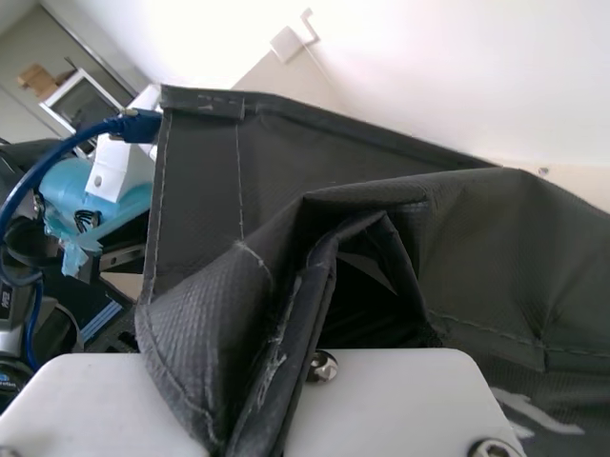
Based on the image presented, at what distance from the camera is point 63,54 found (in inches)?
111.76

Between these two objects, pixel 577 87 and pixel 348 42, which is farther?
pixel 348 42

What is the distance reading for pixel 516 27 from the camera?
49.8 cm

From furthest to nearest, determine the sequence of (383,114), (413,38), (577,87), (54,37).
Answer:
1. (54,37)
2. (383,114)
3. (413,38)
4. (577,87)

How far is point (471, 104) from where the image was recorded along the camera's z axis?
66.1 cm

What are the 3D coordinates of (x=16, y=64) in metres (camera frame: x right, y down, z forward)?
(-2.160, -1.225, 2.772)

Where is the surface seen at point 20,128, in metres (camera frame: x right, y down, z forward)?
(-2.229, -0.782, 2.895)

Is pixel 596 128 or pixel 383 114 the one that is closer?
pixel 596 128

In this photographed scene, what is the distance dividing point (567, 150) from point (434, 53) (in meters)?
0.268

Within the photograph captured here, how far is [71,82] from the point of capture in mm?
2854

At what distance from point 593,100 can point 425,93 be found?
290mm

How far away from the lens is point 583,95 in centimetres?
50.3

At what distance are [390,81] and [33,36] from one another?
316.2cm

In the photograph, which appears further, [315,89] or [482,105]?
[315,89]

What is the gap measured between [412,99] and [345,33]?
7.53 inches

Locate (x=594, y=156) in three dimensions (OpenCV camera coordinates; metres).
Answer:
(0.440, -0.109, 0.564)

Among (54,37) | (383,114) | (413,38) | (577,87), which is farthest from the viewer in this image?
(54,37)

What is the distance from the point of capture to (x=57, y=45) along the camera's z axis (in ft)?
9.230

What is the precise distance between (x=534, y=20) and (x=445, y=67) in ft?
0.567

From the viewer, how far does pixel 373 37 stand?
2.337 feet

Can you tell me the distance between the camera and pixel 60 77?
2.878 meters

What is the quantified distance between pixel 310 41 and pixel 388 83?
0.733ft

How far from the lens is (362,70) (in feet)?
2.683
